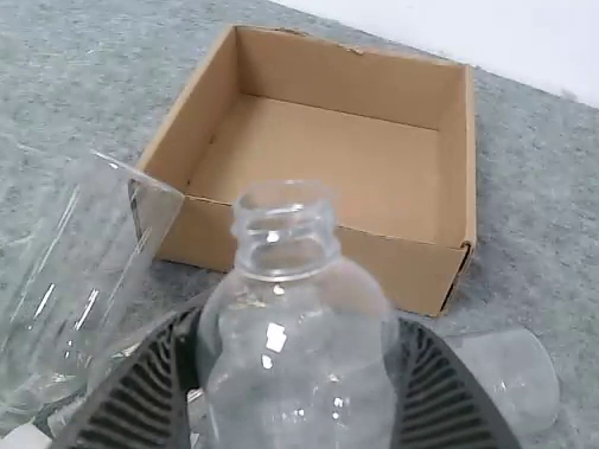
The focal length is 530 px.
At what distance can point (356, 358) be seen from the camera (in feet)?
0.36

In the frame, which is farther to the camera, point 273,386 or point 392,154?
point 392,154

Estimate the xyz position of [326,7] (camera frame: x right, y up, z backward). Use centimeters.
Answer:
(2.4, 19.0, -46.5)

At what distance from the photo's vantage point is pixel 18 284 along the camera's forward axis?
0.848ft

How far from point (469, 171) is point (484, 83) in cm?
18.7

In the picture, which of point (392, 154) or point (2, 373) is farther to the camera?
point (392, 154)

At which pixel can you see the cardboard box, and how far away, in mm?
[351, 77], 348 mm

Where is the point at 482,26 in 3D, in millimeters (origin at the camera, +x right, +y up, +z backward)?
(142, 154, -412)

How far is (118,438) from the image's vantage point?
86 millimetres

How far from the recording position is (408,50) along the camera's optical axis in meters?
0.44

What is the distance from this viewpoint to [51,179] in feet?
1.01

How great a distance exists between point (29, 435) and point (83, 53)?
0.956ft

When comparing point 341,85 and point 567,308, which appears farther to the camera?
point 341,85

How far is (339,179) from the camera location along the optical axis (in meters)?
0.32

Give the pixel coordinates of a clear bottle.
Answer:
(288, 287)

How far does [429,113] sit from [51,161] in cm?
23.8

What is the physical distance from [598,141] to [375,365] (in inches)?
13.30

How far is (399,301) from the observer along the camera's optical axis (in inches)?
10.37

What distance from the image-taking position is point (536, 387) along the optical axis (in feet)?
0.80
